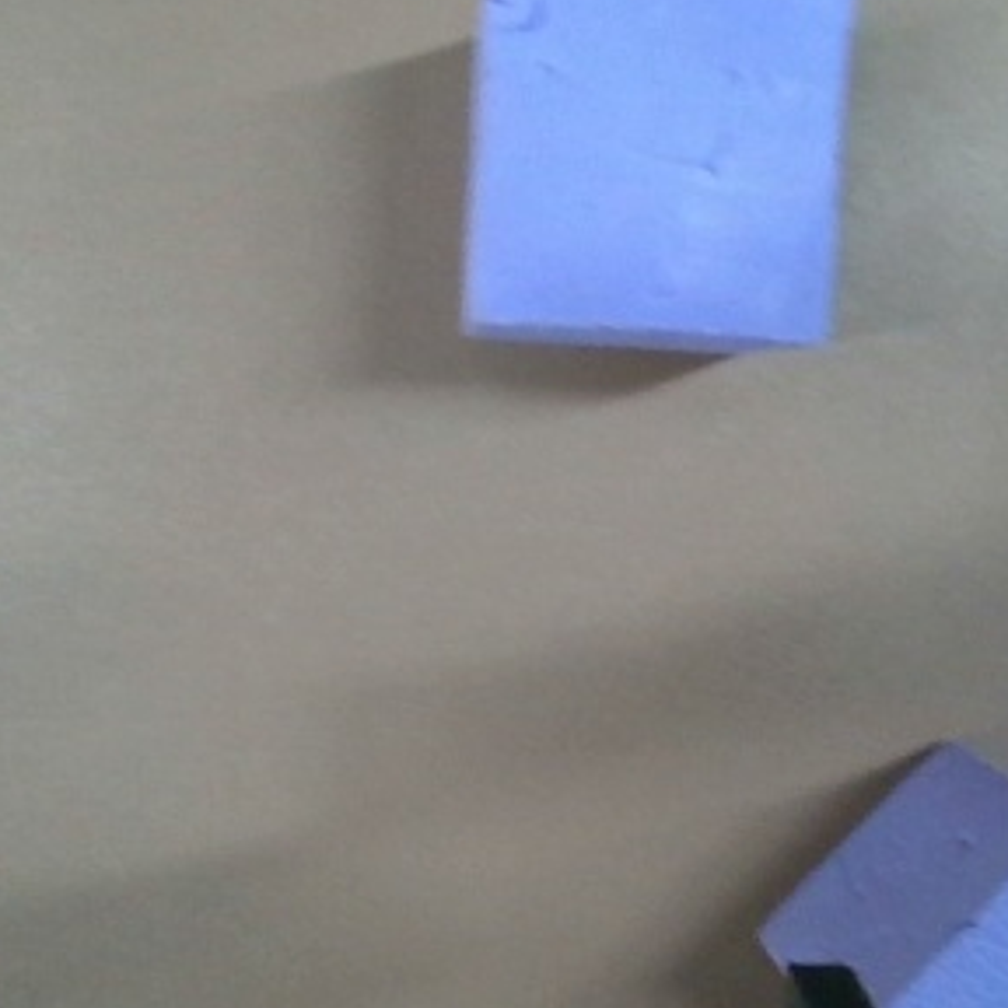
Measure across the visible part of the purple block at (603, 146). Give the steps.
Real size ~ 6.0 cm
Endpoints: (475, 138), (838, 162)
Apparent size = sqrt((838 - 475)**2 + (162 - 138)**2) = 364 px
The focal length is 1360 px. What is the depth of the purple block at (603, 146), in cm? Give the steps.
Depth = focal length * real size / apparent size = 1360 * 6.0 / 364 = 22.4 cm
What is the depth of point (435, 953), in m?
0.290
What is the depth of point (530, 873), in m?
0.289
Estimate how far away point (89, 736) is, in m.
0.284
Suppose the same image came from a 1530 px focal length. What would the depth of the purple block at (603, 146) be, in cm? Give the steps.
Depth = focal length * real size / apparent size = 1530 * 6.0 / 364 = 25.2 cm
